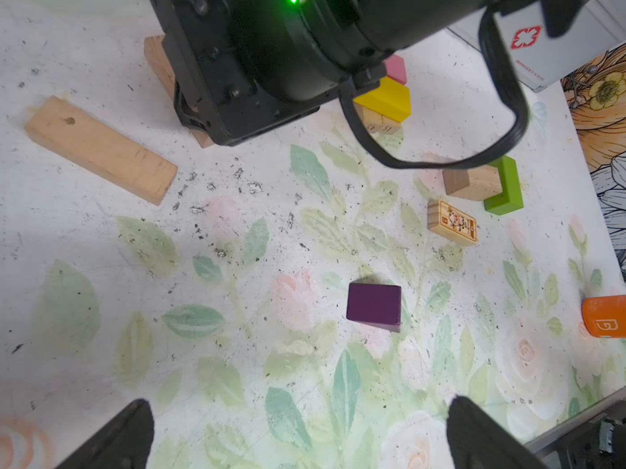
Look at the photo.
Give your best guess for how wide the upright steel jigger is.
Not in view
